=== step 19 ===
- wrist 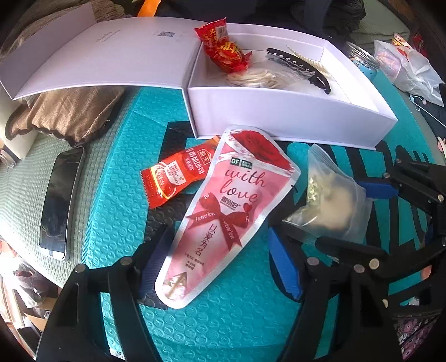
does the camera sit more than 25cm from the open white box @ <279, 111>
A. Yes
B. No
B.
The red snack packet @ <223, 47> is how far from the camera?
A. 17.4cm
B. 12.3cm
A.
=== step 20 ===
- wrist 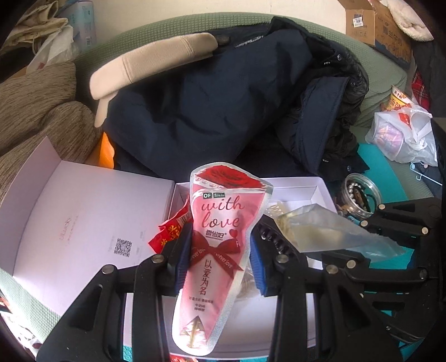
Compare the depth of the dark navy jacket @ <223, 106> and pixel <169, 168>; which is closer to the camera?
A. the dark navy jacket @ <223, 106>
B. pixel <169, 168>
A.
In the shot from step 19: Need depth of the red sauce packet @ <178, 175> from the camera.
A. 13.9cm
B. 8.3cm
A.
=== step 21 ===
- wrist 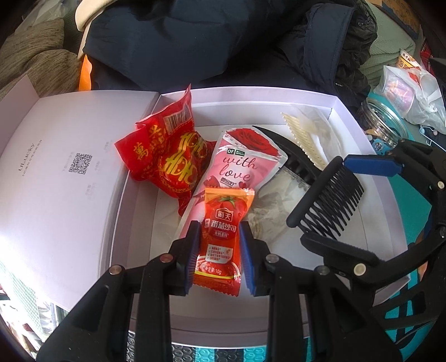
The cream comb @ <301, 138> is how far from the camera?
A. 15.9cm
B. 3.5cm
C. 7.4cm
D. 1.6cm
A.
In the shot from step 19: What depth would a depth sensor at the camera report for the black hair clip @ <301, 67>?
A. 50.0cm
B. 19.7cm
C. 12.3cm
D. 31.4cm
B.
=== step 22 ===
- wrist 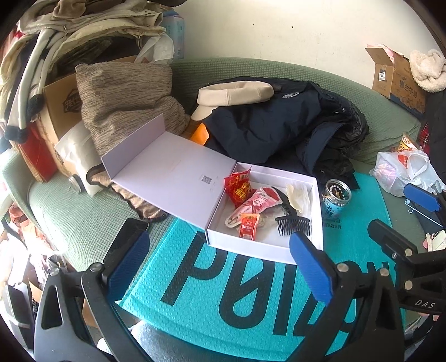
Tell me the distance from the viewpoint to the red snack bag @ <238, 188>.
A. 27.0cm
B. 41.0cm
B.
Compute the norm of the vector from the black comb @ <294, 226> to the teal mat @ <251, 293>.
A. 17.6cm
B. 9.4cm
A.
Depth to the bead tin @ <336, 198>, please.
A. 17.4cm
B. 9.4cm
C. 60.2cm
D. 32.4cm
D.
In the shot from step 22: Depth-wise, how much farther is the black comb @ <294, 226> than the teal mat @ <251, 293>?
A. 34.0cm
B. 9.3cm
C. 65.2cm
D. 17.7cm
B.
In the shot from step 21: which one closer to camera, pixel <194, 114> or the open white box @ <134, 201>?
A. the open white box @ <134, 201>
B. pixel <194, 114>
A.
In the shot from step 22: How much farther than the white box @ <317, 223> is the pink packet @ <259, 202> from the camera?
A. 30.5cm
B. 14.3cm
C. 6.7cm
C.
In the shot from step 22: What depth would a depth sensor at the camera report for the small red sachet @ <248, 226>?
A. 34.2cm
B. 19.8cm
A.
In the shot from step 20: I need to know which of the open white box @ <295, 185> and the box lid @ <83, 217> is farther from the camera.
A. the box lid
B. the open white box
B.
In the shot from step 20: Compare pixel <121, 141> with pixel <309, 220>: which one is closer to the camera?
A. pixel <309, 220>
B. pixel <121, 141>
A.
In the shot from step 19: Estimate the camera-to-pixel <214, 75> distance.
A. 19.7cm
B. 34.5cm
A.
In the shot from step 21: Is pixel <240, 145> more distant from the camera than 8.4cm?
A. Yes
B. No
A.
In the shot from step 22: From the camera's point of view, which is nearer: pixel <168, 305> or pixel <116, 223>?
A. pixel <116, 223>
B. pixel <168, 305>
B.
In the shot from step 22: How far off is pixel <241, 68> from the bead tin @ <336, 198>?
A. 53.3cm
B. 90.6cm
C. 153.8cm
A.
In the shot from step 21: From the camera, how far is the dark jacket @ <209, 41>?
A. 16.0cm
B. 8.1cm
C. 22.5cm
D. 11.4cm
D.
